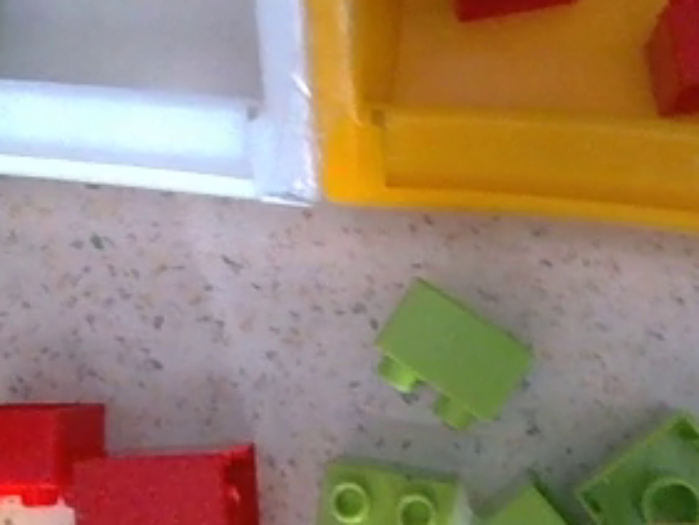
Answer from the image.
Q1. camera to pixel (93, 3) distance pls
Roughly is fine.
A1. 279 mm

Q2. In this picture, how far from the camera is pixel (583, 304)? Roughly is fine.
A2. 252 mm

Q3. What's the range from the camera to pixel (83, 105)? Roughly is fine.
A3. 231 mm

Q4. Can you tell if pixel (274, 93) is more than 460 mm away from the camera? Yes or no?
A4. No

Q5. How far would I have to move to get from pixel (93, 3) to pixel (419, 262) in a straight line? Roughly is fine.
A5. 122 mm

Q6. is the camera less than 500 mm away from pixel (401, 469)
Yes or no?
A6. Yes

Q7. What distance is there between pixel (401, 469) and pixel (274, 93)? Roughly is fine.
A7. 99 mm

